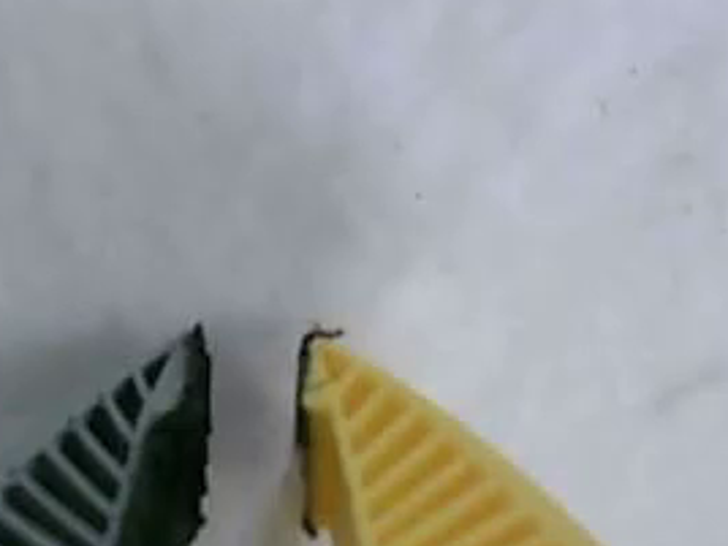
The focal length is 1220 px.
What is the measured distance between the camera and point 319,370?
0.124 m

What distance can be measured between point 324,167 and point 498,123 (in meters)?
0.022

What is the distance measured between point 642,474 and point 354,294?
0.039 meters

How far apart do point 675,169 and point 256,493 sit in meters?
0.063

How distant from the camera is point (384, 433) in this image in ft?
0.384

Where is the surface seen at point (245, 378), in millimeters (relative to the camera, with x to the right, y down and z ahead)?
(-14, 12, 142)

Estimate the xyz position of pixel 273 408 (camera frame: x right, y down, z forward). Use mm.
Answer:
(-10, 16, 142)

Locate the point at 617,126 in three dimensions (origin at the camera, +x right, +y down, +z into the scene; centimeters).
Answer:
(3.1, -1.8, 14.9)

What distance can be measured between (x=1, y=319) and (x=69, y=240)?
0.012m

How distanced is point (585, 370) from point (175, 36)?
62 mm

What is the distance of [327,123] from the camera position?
0.145 metres

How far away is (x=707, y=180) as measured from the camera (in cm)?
14.9

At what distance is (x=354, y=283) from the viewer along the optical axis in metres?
0.144

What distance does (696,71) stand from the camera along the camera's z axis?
15.0 cm

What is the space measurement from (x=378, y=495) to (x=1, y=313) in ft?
0.172

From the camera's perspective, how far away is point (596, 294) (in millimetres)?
147

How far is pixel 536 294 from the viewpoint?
146mm

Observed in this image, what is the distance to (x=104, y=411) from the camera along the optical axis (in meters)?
0.115
